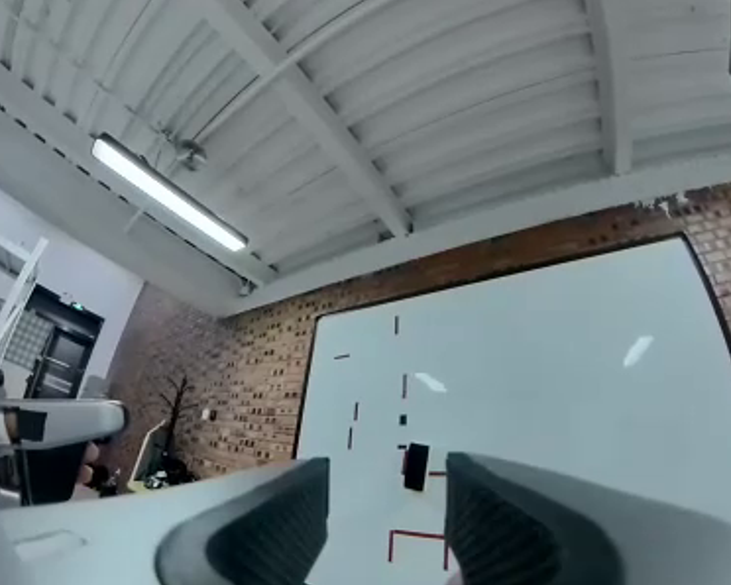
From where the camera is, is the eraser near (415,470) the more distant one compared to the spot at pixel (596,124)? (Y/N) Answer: N
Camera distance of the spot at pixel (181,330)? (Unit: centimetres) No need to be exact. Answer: 379 centimetres
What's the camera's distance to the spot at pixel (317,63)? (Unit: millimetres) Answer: 1382 millimetres
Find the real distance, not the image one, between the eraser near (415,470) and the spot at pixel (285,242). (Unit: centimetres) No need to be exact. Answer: 238 centimetres
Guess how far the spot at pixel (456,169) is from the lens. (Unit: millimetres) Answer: 1848 millimetres
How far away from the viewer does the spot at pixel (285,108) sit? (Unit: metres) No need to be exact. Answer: 1.61 metres
